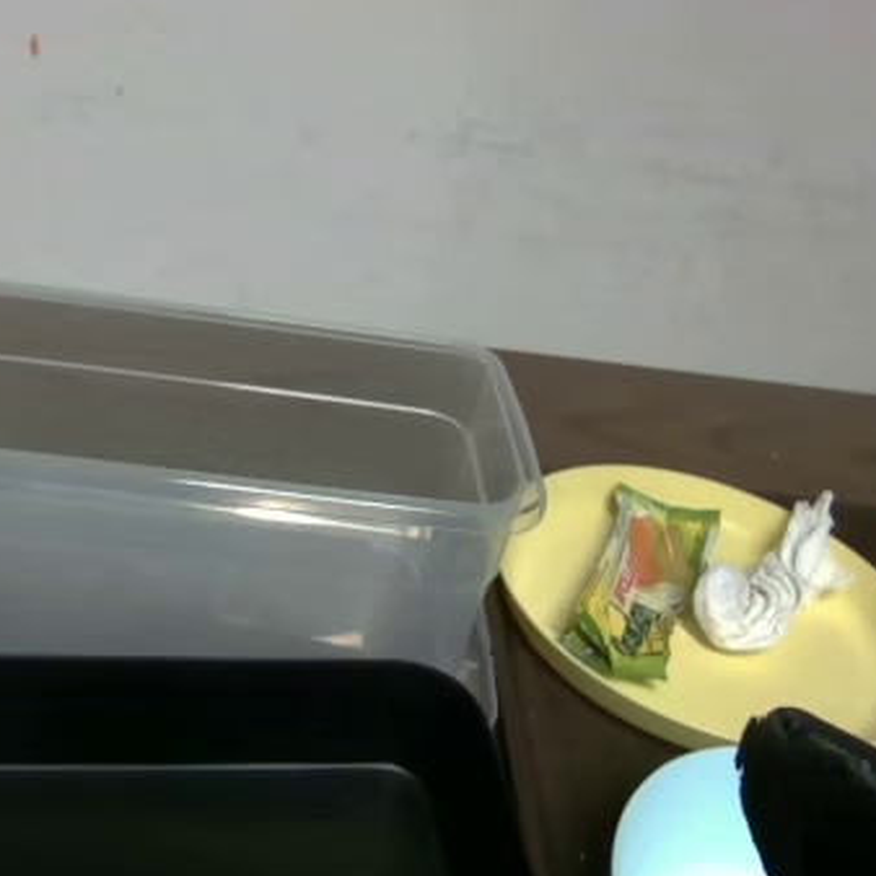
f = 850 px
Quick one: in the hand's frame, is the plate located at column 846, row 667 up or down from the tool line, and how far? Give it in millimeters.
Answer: 162 down
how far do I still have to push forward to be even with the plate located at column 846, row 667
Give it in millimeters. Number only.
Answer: 209
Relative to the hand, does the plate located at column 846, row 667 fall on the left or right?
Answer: right
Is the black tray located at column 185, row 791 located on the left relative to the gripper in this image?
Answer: Yes
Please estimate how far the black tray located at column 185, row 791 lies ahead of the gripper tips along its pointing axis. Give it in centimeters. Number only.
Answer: 13
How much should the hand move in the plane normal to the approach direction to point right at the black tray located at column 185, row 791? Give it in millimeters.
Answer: 49 to the left / 144 down
